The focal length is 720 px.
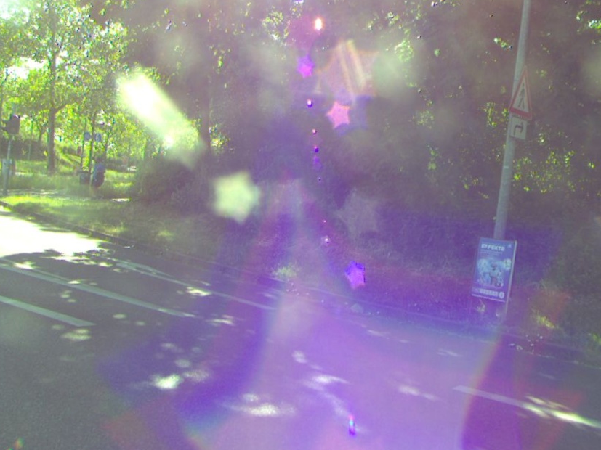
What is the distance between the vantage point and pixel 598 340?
32.1 feet

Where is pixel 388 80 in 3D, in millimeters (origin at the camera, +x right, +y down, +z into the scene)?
(1706, -2716, 13808)

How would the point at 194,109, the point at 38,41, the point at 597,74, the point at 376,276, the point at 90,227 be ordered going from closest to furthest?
the point at 597,74
the point at 376,276
the point at 90,227
the point at 194,109
the point at 38,41

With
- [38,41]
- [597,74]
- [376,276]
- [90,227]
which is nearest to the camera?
[597,74]

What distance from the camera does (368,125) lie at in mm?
14196

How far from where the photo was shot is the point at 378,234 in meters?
15.7

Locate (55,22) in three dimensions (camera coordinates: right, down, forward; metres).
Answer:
(-12.86, -10.25, 37.76)

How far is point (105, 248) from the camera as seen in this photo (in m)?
15.0

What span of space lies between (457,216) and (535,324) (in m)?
4.40

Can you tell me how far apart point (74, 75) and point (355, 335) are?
34496 mm

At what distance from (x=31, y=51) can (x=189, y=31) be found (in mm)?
27234

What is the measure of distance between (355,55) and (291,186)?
367 centimetres

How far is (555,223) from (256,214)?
273 inches

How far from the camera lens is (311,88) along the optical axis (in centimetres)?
1397

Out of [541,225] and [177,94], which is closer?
[541,225]

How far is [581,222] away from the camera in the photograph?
508 inches

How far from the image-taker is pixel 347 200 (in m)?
16.0

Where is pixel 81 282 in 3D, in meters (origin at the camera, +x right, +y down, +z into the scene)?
(-3.04, 0.77, 10.08)

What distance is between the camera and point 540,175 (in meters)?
17.5

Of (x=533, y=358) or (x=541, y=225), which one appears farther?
(x=541, y=225)

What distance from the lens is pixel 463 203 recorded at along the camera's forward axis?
1464 centimetres

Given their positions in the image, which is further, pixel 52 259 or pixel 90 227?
pixel 90 227

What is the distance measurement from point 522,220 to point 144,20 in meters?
10.9
